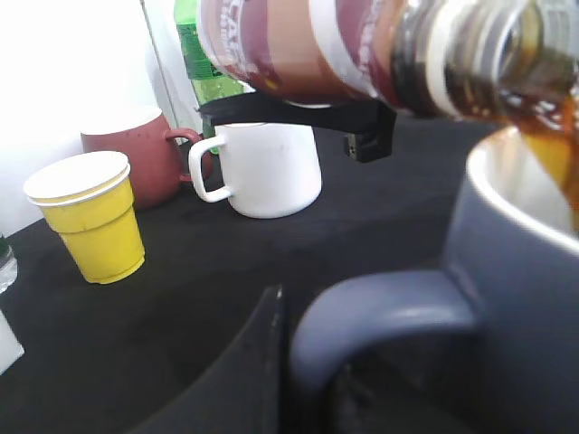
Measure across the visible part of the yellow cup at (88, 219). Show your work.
Real size ≈ 10.2 cm
Edge pixels: (71, 158), (107, 283)
Apparent size = √((107 − 71)² + (283 − 158)²) = 130 px
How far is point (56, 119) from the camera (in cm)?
46.6
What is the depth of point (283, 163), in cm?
35.4
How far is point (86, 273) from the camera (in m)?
0.335
